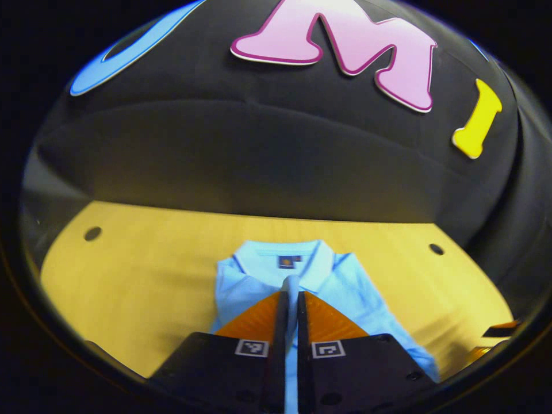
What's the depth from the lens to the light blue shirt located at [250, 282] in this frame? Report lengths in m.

The light blue shirt located at [250, 282] sits about 0.241m away.

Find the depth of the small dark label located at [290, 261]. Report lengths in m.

The small dark label located at [290, 261] sits about 0.288m away.

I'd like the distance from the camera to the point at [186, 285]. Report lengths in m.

Approximately 0.222m.

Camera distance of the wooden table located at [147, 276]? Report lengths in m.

Its depth is about 0.217m.

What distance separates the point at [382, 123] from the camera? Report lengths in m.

0.224m, roughly.

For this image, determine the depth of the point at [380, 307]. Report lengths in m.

Roughly 0.198m.

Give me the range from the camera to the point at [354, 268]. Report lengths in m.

I'd estimate 0.270m.

